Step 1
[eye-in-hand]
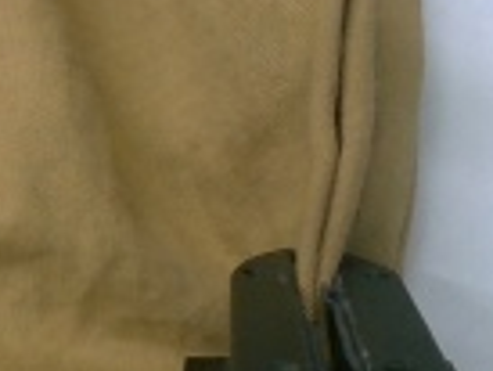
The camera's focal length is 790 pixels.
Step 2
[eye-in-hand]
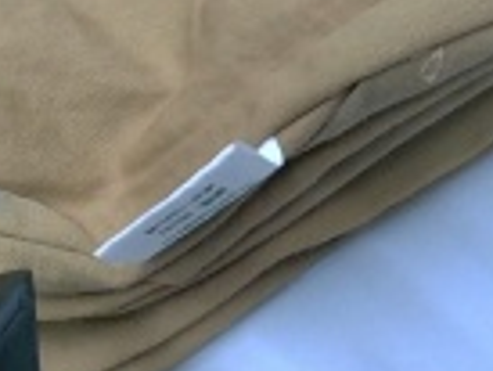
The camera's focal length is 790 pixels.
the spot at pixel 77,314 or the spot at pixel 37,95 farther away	spot at pixel 37,95
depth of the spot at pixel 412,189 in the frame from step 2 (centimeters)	13.7
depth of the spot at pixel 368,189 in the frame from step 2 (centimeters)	13.5
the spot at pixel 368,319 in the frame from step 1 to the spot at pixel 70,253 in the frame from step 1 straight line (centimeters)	4.4
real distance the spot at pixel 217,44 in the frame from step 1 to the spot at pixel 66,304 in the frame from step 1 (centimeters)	4.5
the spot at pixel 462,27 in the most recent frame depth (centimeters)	10.6
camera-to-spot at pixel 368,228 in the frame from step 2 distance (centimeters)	14.1
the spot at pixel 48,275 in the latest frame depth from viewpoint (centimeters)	12.3
